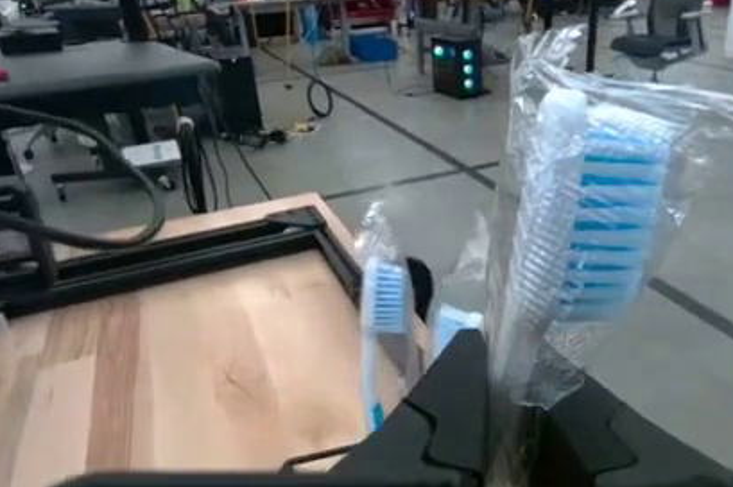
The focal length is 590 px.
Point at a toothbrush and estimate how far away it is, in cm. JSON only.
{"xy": [388, 339], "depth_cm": 22.4}
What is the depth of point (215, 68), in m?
1.007
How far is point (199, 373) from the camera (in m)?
0.476
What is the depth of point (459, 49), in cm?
473.2
